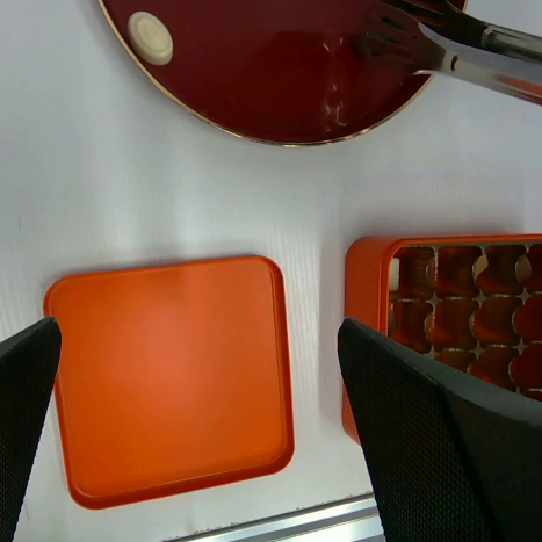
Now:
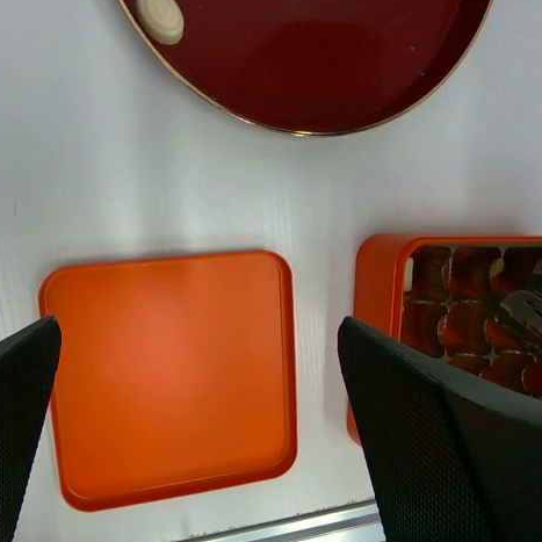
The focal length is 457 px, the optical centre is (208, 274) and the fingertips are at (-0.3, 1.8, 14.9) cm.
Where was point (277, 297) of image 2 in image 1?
[271, 300]
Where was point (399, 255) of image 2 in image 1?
[384, 256]
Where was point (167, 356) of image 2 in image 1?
[167, 359]
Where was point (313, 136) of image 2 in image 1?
[300, 146]
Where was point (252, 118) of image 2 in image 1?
[240, 132]
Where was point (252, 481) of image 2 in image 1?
[251, 477]
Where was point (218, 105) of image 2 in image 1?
[208, 120]
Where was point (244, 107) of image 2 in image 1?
[232, 121]
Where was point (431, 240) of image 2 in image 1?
[413, 241]
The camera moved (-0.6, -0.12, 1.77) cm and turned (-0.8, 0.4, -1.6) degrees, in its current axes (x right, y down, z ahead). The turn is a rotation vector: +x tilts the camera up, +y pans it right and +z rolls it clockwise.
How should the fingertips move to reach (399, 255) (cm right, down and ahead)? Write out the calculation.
Same point in image 1: (384, 256)
Lens distortion: small
Corrected for the turn = (384, 256) rotated by (0.8, -0.4, 1.6) degrees = (381, 255)
Shift in x = 381 - 399 = -18 px
Pixels from centre = 381 - 208 = 173 px
Depth = (focal length * move right - pixels from centre * move ahead) / shift = (457 * (-0.6) - 173 * 1.77) / (-18) = (-274.2 - 306.21) / (-18) = -580.41 / (-18) = 32.2 cm
Right of the camera = (x - centre x) * depth / focal length = (399 - 208) * 32.2 / 457 = 13.5 cm
Down from the camera = (y - centre y) * depth / focal length = (255 - 274) * 32.2 / 457 = -1.3 cm
From the fingertips = (right, down, depth) - fingertips = (13.5, -1.3, 32.2) - (-0.3, 1.8, 14.9) = (13.8, -3.1, 17.3) cm
If I closed now, would that point be between the fingertips? no
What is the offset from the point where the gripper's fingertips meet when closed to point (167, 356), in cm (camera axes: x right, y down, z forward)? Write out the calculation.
Same point in image 1: (167, 359)
Lens distortion: small
Corrected for the turn = (167, 359) rotated by (0.8, -0.4, 1.6) degrees = (162, 351)
Shift in x = 162 - 167 = -5 px, too small to triangulate
Depth by eye ~ 34.4 cm
Right of the camera = (x - centre x) * depth / focal length = (167 - 208) * 34.4 / 457 = -3.1 cm
Down from the camera = (y - centre y) * depth / focal length = (356 - 274) * 34.4 / 457 = 6.2 cm
From the fingertips = (right, down, depth) - fingertips = (-3.1, 6.2, 34.4) - (-0.3, 1.8, 14.9) = (-2.8, 4.4, 19.5) cm
If I closed now, would that point be between the fingertips? no
